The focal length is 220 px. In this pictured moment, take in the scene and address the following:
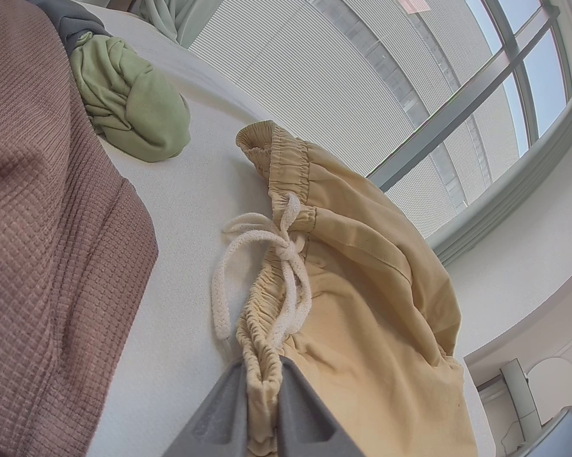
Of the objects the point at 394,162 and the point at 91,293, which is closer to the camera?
the point at 91,293

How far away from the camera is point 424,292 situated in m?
0.171

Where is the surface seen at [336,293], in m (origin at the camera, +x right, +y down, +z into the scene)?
(0.036, 0.045, 0.149)

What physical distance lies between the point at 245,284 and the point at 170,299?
0.045m

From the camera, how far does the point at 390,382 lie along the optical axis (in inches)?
5.20

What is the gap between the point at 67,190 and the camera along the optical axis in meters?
0.058

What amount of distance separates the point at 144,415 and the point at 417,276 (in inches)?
7.43

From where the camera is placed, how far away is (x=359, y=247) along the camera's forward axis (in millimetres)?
146

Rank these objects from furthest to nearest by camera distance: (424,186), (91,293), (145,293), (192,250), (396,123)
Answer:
1. (424,186)
2. (396,123)
3. (192,250)
4. (145,293)
5. (91,293)

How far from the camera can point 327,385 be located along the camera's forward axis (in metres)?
0.109

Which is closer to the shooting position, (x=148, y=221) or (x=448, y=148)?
(x=148, y=221)

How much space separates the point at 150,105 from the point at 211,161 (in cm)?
7.6

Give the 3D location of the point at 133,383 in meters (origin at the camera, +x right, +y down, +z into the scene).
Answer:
(-0.050, 0.052, 0.052)

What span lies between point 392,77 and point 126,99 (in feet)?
4.584

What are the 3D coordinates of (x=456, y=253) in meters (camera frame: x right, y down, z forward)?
(1.471, 0.193, 1.665)

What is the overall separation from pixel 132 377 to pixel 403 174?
5.059 feet

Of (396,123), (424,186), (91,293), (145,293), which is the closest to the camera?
(91,293)

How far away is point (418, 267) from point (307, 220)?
96 millimetres

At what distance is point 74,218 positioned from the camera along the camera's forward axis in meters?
0.057

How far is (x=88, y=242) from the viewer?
0.059 metres

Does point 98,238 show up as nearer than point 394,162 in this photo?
Yes

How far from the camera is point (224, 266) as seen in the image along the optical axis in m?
0.116

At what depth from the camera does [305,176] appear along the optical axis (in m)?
0.163
